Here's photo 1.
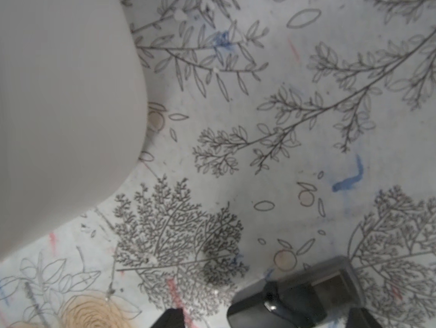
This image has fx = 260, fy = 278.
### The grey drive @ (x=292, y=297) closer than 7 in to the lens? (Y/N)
Y

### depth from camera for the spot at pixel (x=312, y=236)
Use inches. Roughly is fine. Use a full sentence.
Seen from the camera, the spot at pixel (x=312, y=236) lies at a depth of 4 in.

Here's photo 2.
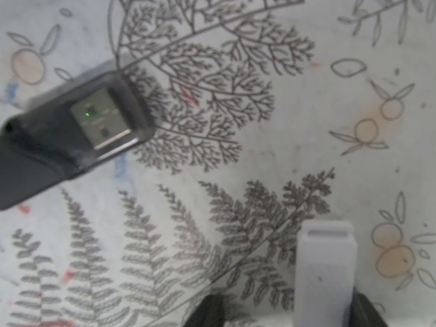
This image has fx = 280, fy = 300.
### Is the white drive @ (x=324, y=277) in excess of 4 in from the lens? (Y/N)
N

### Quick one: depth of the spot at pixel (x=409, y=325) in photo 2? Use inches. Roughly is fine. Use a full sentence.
The image puts the spot at pixel (x=409, y=325) in photo 2 at a depth of 3 in.

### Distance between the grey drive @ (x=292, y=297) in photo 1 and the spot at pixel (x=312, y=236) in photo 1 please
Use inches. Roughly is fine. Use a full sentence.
distance from the grey drive @ (x=292, y=297) in photo 1 to the spot at pixel (x=312, y=236) in photo 1 is roughly 1 in

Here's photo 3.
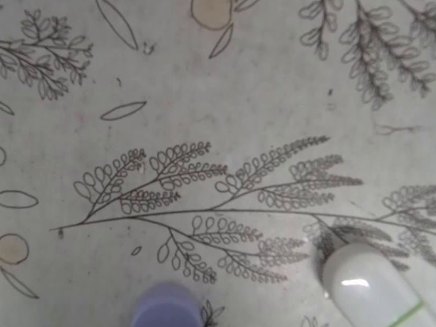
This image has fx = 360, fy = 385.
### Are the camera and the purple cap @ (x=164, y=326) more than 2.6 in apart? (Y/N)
Y

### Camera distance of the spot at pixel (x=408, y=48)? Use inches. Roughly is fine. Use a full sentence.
The spot at pixel (x=408, y=48) appears at a camera distance of 3 in.

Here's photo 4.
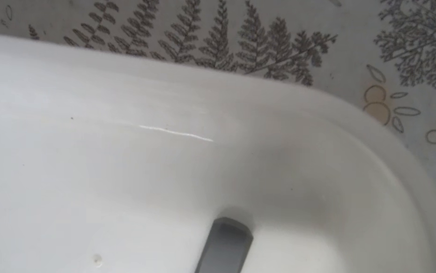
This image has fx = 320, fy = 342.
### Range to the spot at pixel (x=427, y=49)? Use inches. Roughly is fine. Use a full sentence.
From the lens, the spot at pixel (x=427, y=49) is about 5 in away.

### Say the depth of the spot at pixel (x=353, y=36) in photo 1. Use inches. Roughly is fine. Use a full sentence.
The spot at pixel (x=353, y=36) in photo 1 sits 3 in from the camera.

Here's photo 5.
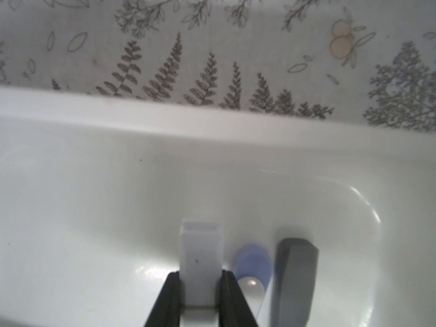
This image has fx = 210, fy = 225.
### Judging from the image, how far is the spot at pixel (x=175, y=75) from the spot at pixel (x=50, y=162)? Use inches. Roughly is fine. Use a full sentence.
In the real scene, the spot at pixel (x=175, y=75) and the spot at pixel (x=50, y=162) are separated by 3 in, point to point.

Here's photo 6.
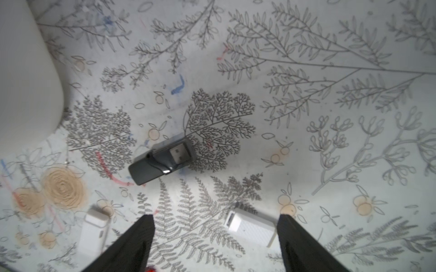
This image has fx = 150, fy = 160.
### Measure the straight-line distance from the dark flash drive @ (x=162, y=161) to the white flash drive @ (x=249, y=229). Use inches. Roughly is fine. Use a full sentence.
The actual distance between the dark flash drive @ (x=162, y=161) and the white flash drive @ (x=249, y=229) is close to 4 in.

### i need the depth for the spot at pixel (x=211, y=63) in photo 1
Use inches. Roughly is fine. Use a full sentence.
The distance between the lens and the spot at pixel (x=211, y=63) in photo 1 is 4 in.

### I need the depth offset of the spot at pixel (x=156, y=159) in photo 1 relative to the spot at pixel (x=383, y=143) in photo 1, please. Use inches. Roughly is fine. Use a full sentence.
The spot at pixel (x=156, y=159) in photo 1 is more remote from the camera than the spot at pixel (x=383, y=143) in photo 1 by 1 in.

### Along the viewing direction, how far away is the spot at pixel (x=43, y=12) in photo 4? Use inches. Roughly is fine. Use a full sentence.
The distance between the lens and the spot at pixel (x=43, y=12) in photo 4 is 6 in.

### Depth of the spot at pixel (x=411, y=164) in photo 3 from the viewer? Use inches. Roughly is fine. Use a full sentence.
Seen from the camera, the spot at pixel (x=411, y=164) in photo 3 lies at a depth of 4 in.

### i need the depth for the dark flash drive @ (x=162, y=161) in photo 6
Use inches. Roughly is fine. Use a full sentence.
The depth of the dark flash drive @ (x=162, y=161) in photo 6 is 5 in.

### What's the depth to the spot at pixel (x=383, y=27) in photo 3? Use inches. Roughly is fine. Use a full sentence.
Seen from the camera, the spot at pixel (x=383, y=27) in photo 3 lies at a depth of 3 in.

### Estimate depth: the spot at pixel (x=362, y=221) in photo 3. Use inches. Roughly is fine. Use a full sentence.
The camera sees the spot at pixel (x=362, y=221) in photo 3 at a depth of 4 in.

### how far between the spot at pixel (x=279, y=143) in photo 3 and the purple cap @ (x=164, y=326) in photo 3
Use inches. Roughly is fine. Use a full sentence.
In the real scene, the spot at pixel (x=279, y=143) in photo 3 and the purple cap @ (x=164, y=326) in photo 3 are separated by 2 in, point to point.

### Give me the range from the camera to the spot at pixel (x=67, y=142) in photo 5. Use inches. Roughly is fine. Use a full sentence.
The estimated depth of the spot at pixel (x=67, y=142) in photo 5 from the camera is 4 in.

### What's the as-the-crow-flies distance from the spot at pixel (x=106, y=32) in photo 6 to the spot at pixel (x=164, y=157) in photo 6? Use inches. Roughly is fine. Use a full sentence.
In the real scene, the spot at pixel (x=106, y=32) in photo 6 and the spot at pixel (x=164, y=157) in photo 6 are separated by 4 in, point to point.

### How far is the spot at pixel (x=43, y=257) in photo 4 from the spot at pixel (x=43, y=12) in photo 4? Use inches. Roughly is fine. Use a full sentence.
The distance from the spot at pixel (x=43, y=257) in photo 4 to the spot at pixel (x=43, y=12) in photo 4 is 4 in.

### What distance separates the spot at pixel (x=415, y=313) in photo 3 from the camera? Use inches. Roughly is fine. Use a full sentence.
Measured from the camera, the spot at pixel (x=415, y=313) in photo 3 is 4 in away.

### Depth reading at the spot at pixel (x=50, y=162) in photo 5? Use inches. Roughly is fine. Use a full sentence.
The z-distance from the camera to the spot at pixel (x=50, y=162) in photo 5 is 4 in.

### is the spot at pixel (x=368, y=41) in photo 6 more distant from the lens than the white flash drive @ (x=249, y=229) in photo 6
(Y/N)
N

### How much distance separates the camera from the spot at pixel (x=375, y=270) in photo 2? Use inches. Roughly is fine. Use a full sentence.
The distance between the lens and the spot at pixel (x=375, y=270) in photo 2 is 3 in.

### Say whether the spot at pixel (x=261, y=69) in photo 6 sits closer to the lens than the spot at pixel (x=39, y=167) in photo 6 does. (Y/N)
Y

